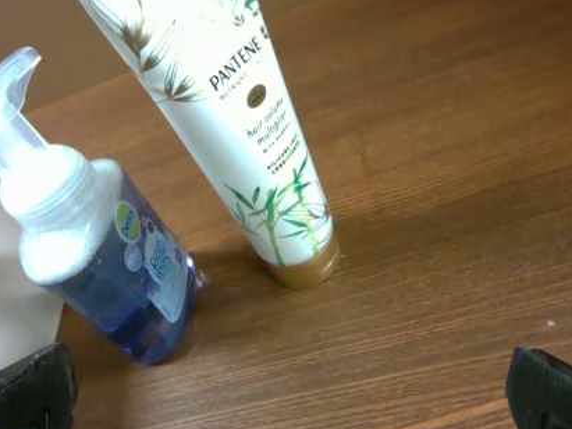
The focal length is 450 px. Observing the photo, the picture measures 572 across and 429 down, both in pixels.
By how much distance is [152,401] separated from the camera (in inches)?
10.28

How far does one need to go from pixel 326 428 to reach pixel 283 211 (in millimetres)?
107

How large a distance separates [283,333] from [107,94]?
0.430 meters

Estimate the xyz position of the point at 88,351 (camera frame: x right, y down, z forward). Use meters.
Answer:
(-0.128, 0.089, 0.300)

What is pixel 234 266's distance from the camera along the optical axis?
0.307 meters

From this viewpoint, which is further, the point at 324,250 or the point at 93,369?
the point at 93,369

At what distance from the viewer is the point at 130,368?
0.281 m

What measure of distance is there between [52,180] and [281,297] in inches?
5.59

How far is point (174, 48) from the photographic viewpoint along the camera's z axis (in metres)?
0.160

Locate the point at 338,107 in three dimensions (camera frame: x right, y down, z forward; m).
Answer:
(0.046, -0.092, 0.388)

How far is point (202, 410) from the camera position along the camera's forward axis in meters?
0.247

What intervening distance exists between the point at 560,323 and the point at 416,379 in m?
0.074

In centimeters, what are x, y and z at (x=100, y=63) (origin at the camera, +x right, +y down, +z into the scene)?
(-23.4, -19.2, 57.5)

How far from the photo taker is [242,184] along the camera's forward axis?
8.33 inches

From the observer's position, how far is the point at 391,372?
8.92 inches

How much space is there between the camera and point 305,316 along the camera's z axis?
26.3 cm

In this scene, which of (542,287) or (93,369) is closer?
(542,287)

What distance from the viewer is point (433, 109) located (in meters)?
0.348

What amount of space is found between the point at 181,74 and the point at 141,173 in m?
0.270

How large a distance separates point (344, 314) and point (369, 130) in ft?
0.532

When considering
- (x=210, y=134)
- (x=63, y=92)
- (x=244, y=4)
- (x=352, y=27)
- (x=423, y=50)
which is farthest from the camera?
(x=63, y=92)

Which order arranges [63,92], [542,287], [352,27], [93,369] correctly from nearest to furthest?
[542,287], [93,369], [352,27], [63,92]

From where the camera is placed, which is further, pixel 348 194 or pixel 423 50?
pixel 423 50
